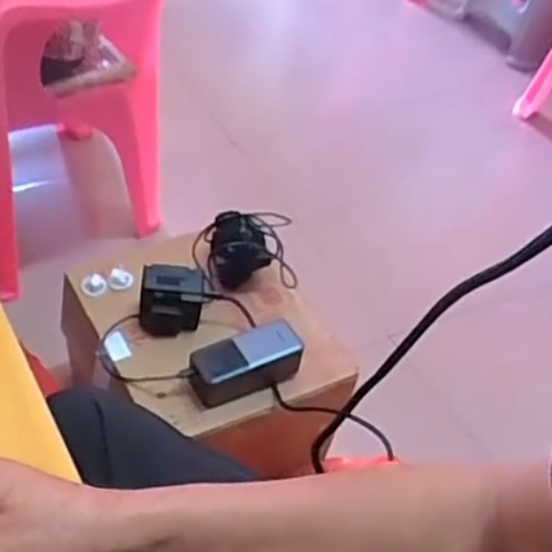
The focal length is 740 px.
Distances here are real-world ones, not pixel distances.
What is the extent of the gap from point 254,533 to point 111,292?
587 mm

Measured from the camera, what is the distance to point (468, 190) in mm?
1749

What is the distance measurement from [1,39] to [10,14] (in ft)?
0.120

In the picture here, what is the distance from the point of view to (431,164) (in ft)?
5.840

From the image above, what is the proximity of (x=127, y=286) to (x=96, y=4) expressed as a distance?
0.369m

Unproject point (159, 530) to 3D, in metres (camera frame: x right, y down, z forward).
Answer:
(-0.064, 0.141, 0.390)

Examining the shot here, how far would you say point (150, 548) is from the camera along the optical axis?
1.277 feet

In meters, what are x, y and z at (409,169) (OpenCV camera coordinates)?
(0.281, -0.226, 1.767)

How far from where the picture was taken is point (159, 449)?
605mm

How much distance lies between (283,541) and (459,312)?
1016mm

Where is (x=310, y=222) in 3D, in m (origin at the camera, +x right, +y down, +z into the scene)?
(0.063, -0.106, 1.636)

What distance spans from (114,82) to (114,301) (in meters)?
0.397

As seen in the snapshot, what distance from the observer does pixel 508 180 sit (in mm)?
1784

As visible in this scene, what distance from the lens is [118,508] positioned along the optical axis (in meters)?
0.391

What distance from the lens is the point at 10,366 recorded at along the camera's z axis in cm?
55.8

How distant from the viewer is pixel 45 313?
1153 millimetres

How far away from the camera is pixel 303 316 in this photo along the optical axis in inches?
38.02
